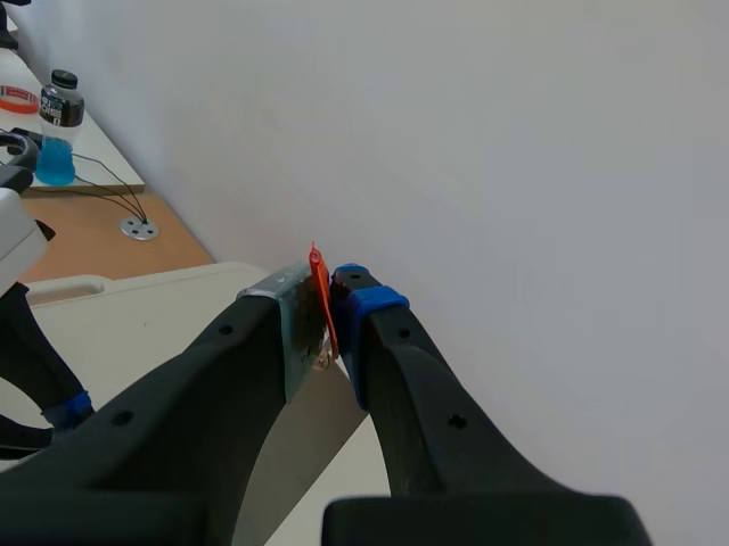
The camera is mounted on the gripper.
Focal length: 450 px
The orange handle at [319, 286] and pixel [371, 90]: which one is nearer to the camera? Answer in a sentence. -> Of the orange handle at [319, 286] and pixel [371, 90], the camera is closer to the orange handle at [319, 286].
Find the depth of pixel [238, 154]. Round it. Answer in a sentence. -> From the lens, pixel [238, 154] is about 84cm away.
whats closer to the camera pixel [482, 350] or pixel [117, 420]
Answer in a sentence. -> Looking at pixel [482, 350] and pixel [117, 420], the camera sits closer to pixel [117, 420].
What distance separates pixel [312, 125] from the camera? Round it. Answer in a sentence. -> Relative to the camera, pixel [312, 125] sits at a depth of 72cm.
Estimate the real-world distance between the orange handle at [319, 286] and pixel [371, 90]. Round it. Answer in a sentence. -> The Euclidean distance from the orange handle at [319, 286] to pixel [371, 90] measures 59cm.
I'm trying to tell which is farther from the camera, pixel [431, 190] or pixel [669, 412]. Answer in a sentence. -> Between pixel [669, 412] and pixel [431, 190], the one that lies farther from the camera is pixel [431, 190].
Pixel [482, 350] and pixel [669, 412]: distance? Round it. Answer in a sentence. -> The distance separating pixel [482, 350] and pixel [669, 412] is roughly 22cm.
